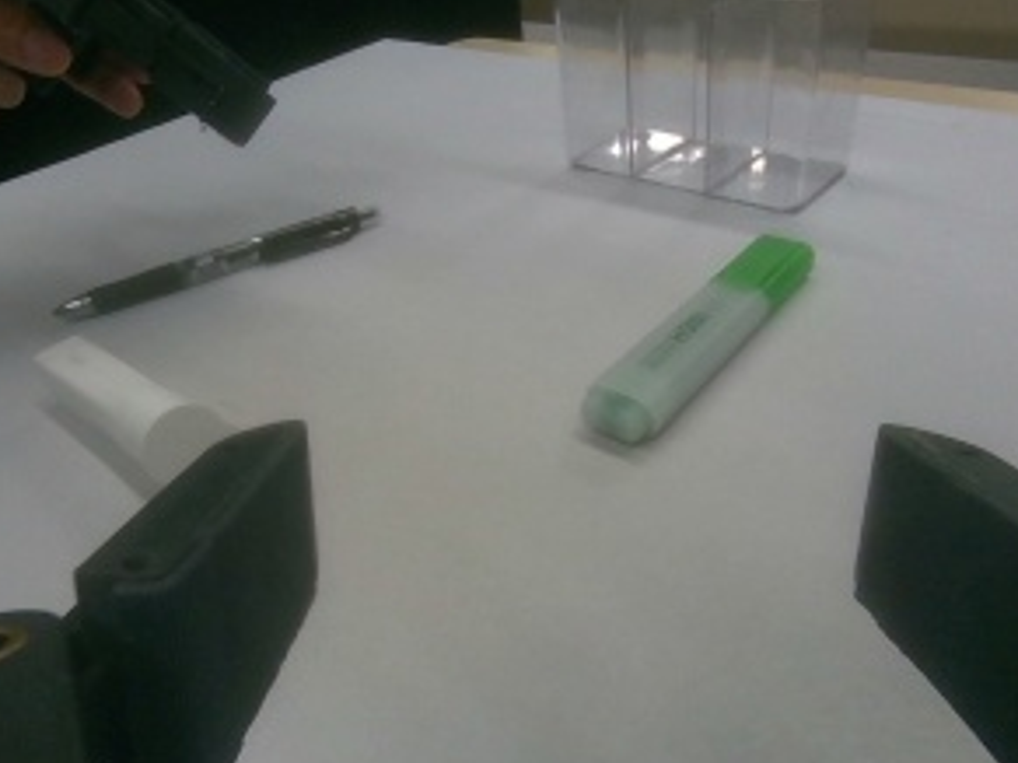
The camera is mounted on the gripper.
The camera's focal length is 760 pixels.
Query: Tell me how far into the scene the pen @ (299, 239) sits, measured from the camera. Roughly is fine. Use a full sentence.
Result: The distance between the lens and the pen @ (299, 239) is 36 centimeters.
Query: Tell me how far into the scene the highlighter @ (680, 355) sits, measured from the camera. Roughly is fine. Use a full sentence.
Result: The distance between the lens and the highlighter @ (680, 355) is 24 centimeters.
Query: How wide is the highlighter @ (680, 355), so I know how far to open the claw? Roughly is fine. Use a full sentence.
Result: The highlighter @ (680, 355) is approximately 2 centimeters in width.
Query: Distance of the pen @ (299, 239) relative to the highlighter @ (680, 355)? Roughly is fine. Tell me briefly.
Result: Straight-line distance, the highlighter @ (680, 355) to the pen @ (299, 239): 20 centimeters.
